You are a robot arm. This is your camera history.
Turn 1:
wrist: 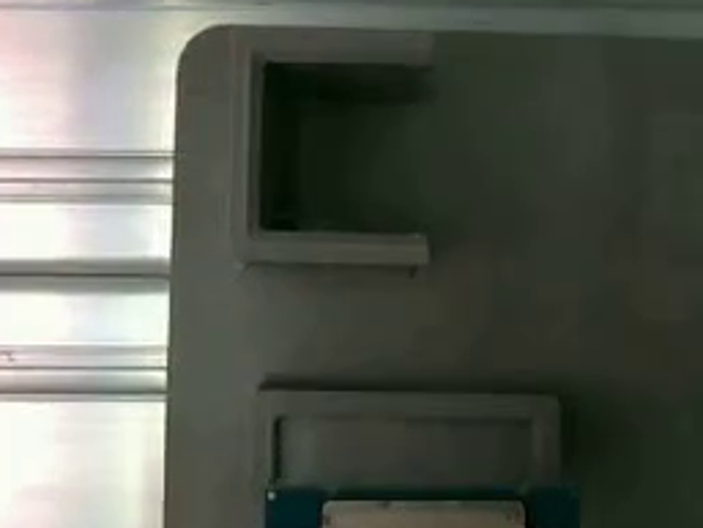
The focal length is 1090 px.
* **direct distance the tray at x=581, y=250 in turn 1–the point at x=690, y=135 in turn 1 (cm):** 3
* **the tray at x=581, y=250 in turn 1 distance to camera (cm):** 22
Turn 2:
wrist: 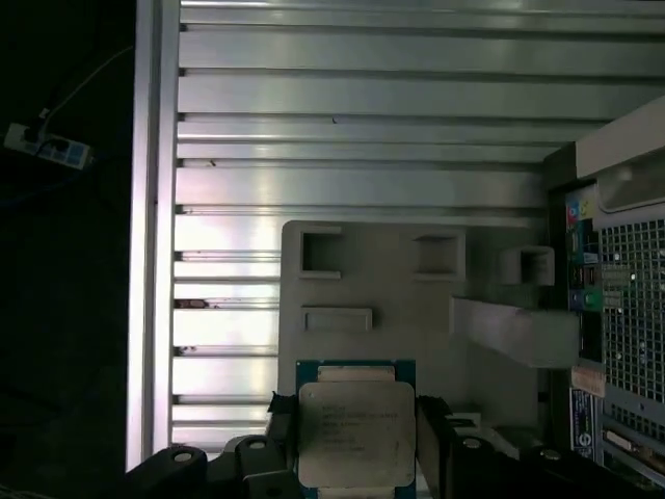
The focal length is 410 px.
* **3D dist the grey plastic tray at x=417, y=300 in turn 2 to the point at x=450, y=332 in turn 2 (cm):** 4
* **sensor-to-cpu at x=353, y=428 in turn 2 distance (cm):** 15
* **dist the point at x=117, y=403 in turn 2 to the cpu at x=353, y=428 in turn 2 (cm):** 117
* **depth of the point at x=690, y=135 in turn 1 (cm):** 22
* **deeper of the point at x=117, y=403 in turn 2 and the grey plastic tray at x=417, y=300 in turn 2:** point at x=117, y=403 in turn 2
